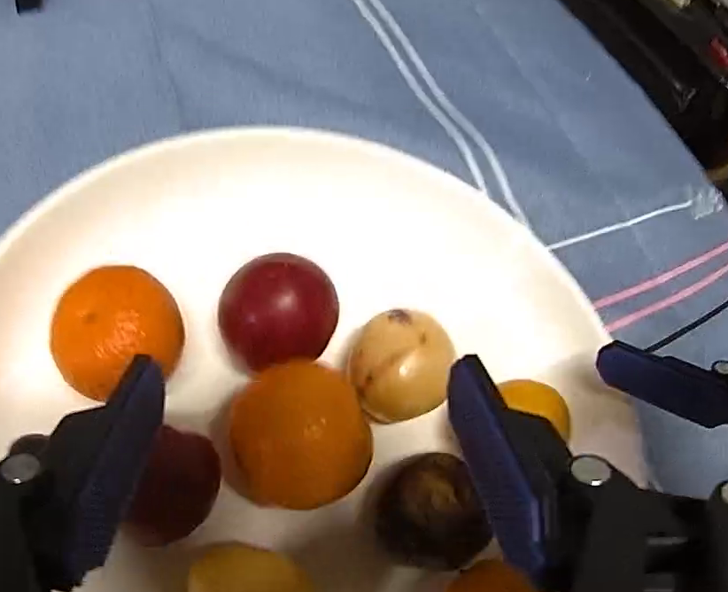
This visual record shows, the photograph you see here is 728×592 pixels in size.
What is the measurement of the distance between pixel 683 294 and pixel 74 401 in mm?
312

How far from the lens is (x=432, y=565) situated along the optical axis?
0.538 ft

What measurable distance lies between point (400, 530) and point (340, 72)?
23.4cm

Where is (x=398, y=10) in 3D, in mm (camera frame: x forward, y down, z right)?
(327, -188, 27)

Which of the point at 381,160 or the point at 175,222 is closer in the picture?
the point at 175,222

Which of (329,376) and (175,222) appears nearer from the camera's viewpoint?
(329,376)

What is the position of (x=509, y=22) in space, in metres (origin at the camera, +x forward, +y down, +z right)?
(0.363, -0.200, 0.115)

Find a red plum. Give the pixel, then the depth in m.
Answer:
(278, 311), 0.168 m

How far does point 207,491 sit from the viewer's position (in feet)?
0.47

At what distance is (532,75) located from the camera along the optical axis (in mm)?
337

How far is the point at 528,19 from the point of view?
1.236 feet

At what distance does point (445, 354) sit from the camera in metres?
0.19

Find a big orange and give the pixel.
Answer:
(300,432)

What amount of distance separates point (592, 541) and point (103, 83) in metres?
0.28

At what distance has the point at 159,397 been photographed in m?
0.12

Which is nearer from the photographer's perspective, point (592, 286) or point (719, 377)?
point (719, 377)

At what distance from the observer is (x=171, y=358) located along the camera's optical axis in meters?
0.16

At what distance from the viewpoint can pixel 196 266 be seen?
199 millimetres

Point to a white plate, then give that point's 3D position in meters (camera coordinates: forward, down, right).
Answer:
(526, 262), at (0.228, -0.013, 0.070)

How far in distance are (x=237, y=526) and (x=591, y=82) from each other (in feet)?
1.22
